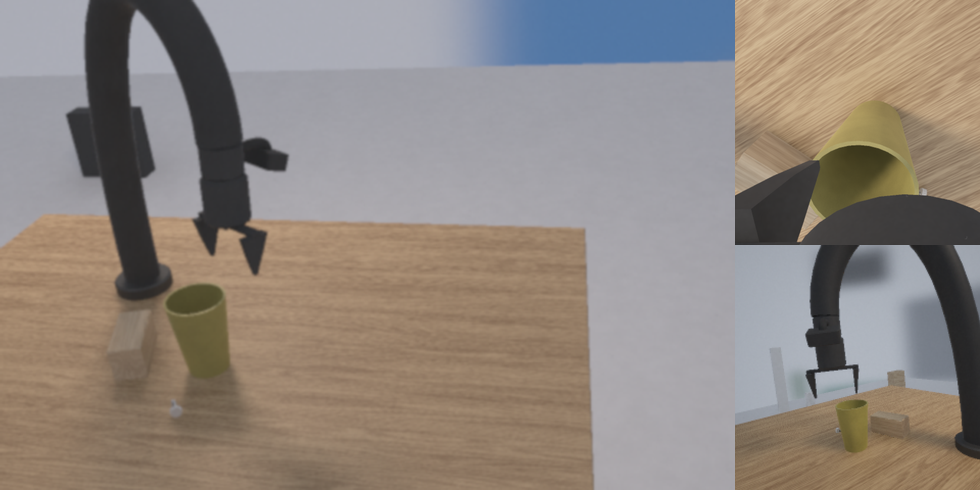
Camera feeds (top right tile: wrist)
fingertips—the cup distance, in m? From the fingertips, the distance to the cup comes to 0.14 m.
